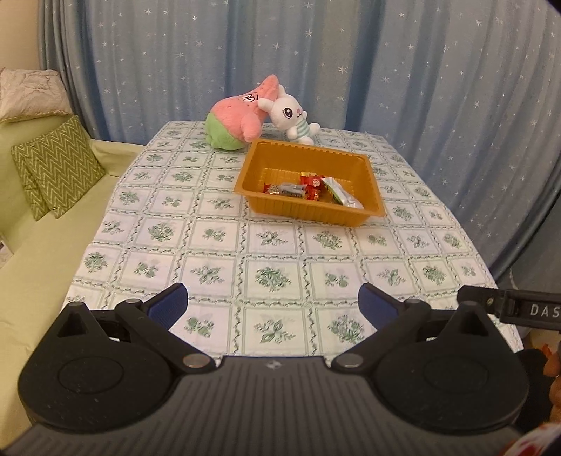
Identify the one closer to the camera: the floral tablecloth at (210, 239) or the white bunny plush at (291, 118). -> the floral tablecloth
Between the spot at pixel (134, 324) and the orange plastic tray at (365, 165), which is further from where the shot was taken? -> the orange plastic tray at (365, 165)
The spot at pixel (419, 98) is it farther from camera than the spot at pixel (392, 34)? -> yes
